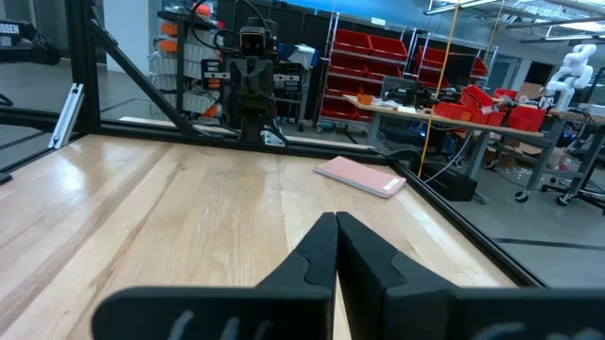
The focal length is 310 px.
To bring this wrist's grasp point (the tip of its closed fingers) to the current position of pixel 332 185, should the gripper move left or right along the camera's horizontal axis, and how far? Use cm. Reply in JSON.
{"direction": "right", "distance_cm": 4.5}

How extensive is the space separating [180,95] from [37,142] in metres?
2.258

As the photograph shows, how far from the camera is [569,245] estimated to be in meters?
2.397

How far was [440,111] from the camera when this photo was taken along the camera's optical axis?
8.572 ft

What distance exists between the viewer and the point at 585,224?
111.95 inches

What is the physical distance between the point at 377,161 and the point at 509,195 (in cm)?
318.0

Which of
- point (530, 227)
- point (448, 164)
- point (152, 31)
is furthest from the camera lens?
point (152, 31)

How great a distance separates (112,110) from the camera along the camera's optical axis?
12.083ft

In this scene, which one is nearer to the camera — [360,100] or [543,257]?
[543,257]

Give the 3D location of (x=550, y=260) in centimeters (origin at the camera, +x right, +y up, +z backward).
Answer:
(173.6, -62.1, -213.3)

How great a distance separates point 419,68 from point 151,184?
4.412 m

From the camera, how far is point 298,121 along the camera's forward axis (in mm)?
4761

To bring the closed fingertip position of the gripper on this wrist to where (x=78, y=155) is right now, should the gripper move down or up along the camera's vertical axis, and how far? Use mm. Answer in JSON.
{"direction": "up", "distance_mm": 49}

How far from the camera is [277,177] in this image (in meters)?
0.604

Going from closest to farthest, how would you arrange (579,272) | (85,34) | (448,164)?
1. (85,34)
2. (579,272)
3. (448,164)

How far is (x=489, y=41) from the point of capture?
4695 mm

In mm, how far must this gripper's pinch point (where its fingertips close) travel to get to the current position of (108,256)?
317

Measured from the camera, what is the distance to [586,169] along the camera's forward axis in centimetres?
325.2

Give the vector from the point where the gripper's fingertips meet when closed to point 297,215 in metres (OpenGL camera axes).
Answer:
(-0.021, -0.049, -0.362)

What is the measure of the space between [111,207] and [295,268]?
437 mm

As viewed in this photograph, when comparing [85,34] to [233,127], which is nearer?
[85,34]

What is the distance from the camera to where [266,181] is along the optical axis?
1.891ft

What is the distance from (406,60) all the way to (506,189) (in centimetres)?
209.8

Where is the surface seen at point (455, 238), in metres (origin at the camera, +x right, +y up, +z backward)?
(0.239, -0.105, -0.482)

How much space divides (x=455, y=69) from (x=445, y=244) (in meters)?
3.501

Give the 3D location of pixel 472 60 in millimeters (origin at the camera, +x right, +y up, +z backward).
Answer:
(1856, 1230, -3353)
